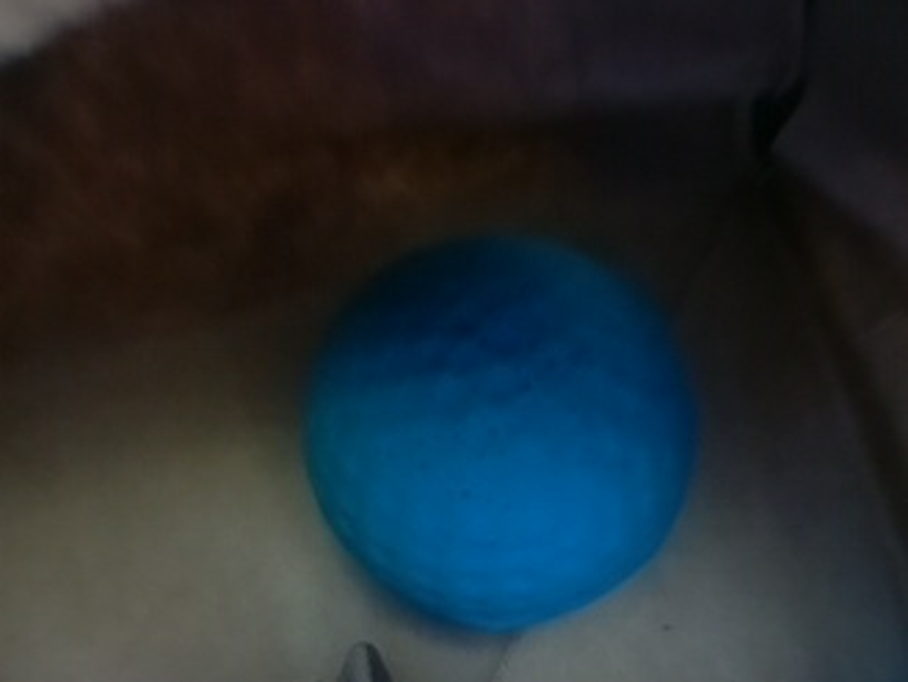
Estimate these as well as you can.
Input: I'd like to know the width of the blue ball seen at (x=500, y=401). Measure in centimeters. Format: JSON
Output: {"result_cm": 4}
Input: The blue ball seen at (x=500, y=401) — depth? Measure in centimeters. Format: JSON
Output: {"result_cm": 10}
